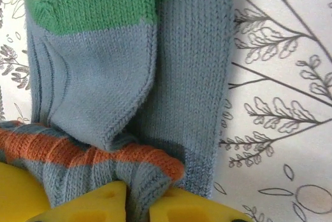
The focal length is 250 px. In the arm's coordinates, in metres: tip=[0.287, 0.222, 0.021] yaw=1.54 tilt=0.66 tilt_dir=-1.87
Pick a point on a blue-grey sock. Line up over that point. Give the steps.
Blue-grey sock: at (183, 72)
Spot straight below the gripper: (157, 175)
Error right in the image ≈ 0.015 m
Error up in the image ≈ 0.046 m
Image right, in the arm's axes = (cos(yaw), sin(yaw)) = (cos(1.54), sin(1.54)) = (0.031, 1.000)
Image up, in the arm's axes = (-sin(yaw), cos(yaw)) = (-1.000, 0.031)
Move = error right × image right + error up × image up = 0.015 × (0.031, 1.000) + 0.046 × (-1.000, 0.031) = (-0.046, 0.016) m
Goal = tip + move = (0.287, 0.222) + (-0.046, 0.016) = (0.241, 0.238) m
Length of the move = √((-0.046)² + 0.016²) = 0.049 m
Lined up before moving (within 0.02 m)? 0.049 ≥ 0.02, so no
